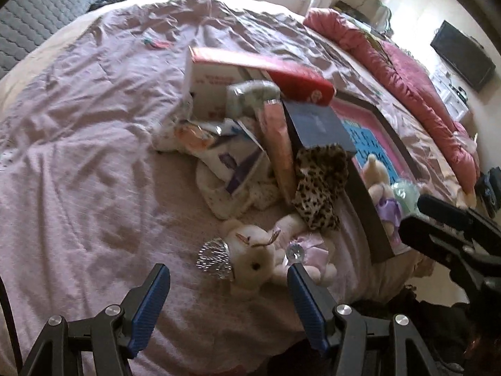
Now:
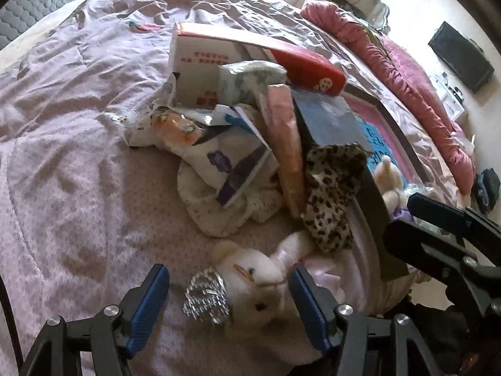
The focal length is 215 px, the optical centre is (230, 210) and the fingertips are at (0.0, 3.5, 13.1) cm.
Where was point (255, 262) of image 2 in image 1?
[252, 232]
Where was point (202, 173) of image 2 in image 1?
[215, 170]
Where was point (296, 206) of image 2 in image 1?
[288, 195]
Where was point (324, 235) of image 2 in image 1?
[310, 215]
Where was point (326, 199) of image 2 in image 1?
[312, 188]
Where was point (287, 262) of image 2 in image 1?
[280, 236]
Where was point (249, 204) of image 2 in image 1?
[251, 193]
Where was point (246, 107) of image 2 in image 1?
[247, 119]
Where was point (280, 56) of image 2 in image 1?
[275, 75]
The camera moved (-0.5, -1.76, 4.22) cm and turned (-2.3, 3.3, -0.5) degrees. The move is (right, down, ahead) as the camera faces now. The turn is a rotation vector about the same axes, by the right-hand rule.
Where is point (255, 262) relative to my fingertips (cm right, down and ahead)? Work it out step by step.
In image 1: (252, 232)
Lens distortion: small
With the camera's turn undone = (252, 232) rotated by (2.3, -3.3, 0.5) degrees = (239, 223)
Shift in y = 223 - 262 = -39 px
Pixels from centre = 223 - 210 = 13 px
Depth = (focal length * move down - pixels from centre * move ahead) / shift = (215 * (-1.76) - 13 * 4.22) / (-39) = (-378.4 - 54.86) / (-39) = -433.26 / (-39) = 11.1 cm
Right of the camera = (x - centre x) * depth / focal length = (255 - 230) * 11.1 / 215 = 1.3 cm
Down from the camera = (y - centre y) * depth / focal length = (262 - 210) * 11.1 / 215 = 2.7 cm
Offset = (right, down, depth) - fingertips = (1.3, 2.7, 11.1) - (0.0, 3.5, 13.1) = (1.3, -0.8, -2.0) cm
If I closed now, would that point be between the fingertips? maybe
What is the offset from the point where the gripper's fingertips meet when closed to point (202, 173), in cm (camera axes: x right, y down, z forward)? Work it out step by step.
In image 1: (215, 170)
Lens distortion: too large to triangulate
Depth: about 12.5 cm
Right of the camera = (x - centre x) * depth / focal length = (202 - 230) * 12.5 / 215 = -1.6 cm
Down from the camera = (y - centre y) * depth / focal length = (173 - 210) * 12.5 / 215 = -2.2 cm
Offset = (right, down, depth) - fingertips = (-1.6, -2.2, 12.5) - (0.0, 3.5, 13.1) = (-1.6, -5.7, -0.6) cm
If I closed now, would that point be between the fingertips? no
